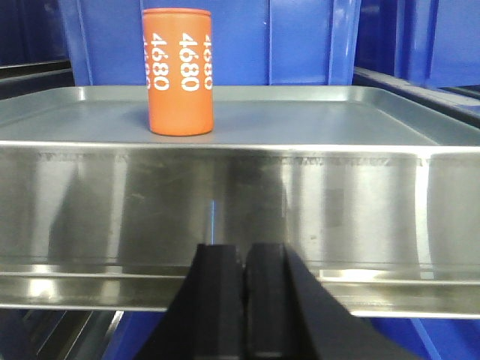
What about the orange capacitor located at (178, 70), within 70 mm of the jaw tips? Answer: No
